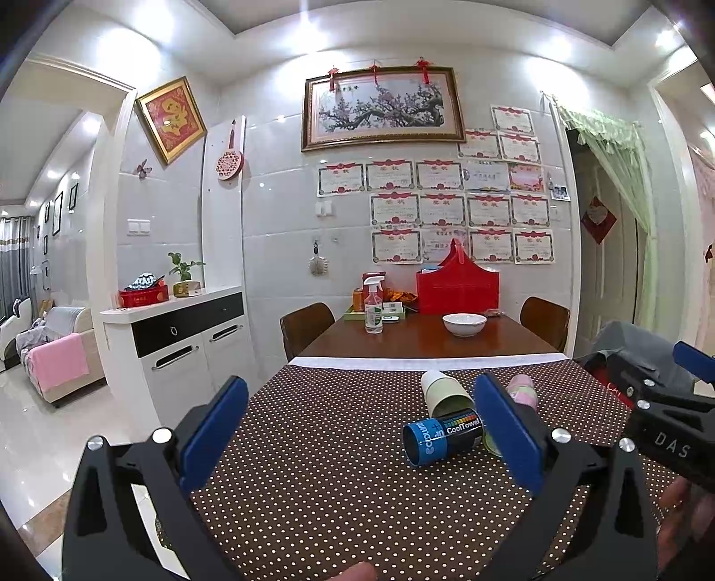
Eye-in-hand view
Could you estimate how far the pink cup located at (523, 389) is from the camera?
[1] 261 mm
[2] 401 mm

[2] 401 mm

Could you estimate how far the blue cup located at (443, 438) is from the camera?
[1] 334 mm
[2] 89 mm
[3] 172 mm
[4] 649 mm

[1] 334 mm

Could you estimate how far the pale green cup located at (445, 396) is from the camera?
[1] 413 mm
[2] 859 mm

[1] 413 mm

Could you estimate how far the point at (229, 119) is from the camera?
[1] 729 mm
[2] 1515 mm

[2] 1515 mm

Could you estimate how far the point at (176, 270) is from the camera?
[1] 1321 mm
[2] 2784 mm

[1] 1321 mm

